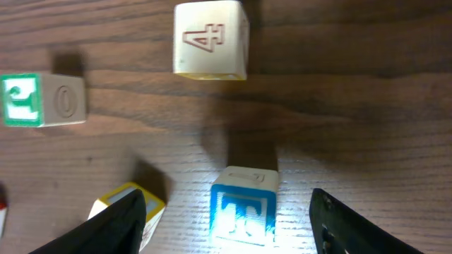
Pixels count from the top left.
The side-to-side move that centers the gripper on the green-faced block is ten centimetres left.
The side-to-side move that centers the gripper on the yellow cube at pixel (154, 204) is four centimetres left.
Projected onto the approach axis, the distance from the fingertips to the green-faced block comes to five centimetres.
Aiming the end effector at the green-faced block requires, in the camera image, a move up.
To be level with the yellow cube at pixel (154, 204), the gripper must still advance three centimetres.
